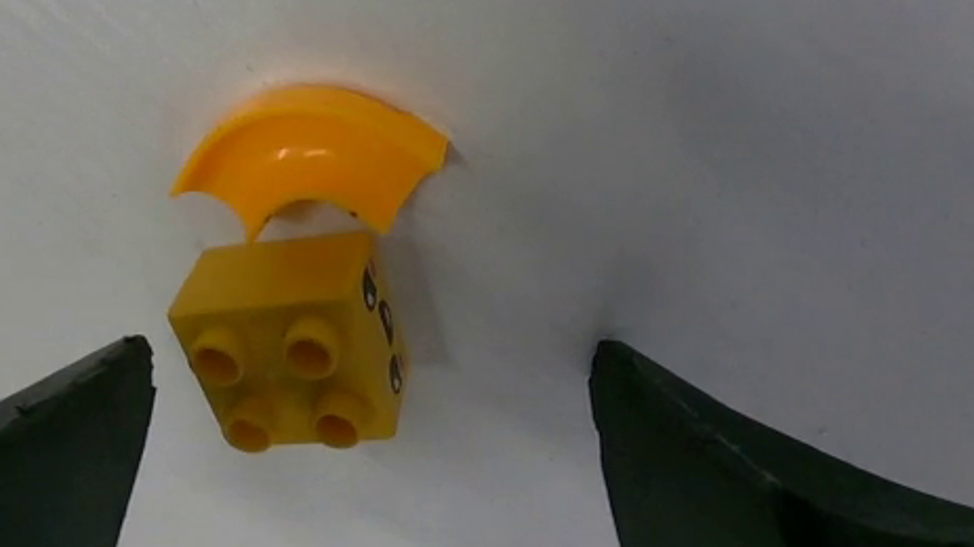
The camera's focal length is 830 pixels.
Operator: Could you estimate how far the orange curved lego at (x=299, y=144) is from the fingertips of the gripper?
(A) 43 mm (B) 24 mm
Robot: A
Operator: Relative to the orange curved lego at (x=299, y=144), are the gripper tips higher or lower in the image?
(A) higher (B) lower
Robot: B
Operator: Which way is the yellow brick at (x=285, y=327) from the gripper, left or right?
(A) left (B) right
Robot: A
